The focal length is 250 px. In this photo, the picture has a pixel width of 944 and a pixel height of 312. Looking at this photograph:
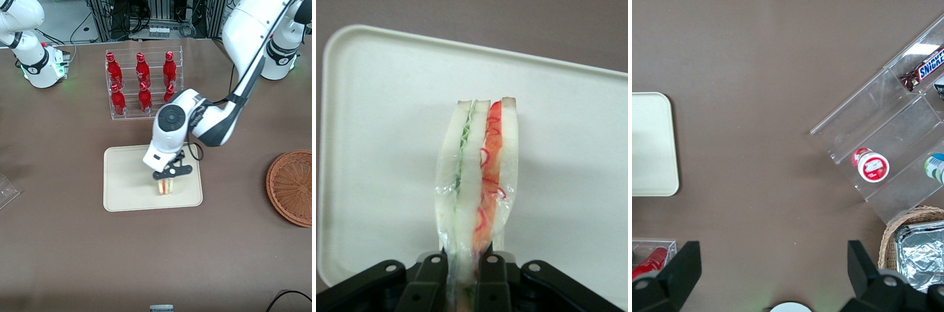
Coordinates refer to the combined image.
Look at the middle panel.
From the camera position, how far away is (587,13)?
23.1 cm

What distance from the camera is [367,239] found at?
271 millimetres

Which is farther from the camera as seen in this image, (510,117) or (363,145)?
(363,145)

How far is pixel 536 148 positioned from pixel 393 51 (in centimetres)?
16.4

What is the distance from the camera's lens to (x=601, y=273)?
278 mm

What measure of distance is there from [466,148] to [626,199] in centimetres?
21.0

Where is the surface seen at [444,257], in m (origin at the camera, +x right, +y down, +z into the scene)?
(-0.013, 0.048, 0.120)

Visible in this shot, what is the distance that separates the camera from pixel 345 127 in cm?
25.1

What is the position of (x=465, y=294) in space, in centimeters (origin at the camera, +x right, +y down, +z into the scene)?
(-0.3, 6.4, 11.5)

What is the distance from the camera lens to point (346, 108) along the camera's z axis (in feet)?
0.813

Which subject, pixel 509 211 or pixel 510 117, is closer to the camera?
pixel 509 211

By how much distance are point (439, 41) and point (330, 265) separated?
9.97 inches

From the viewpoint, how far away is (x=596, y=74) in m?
0.239

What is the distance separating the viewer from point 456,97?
24.5 cm

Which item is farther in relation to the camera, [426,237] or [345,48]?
[426,237]

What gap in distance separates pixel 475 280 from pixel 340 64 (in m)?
0.223

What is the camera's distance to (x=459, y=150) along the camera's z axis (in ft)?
0.500
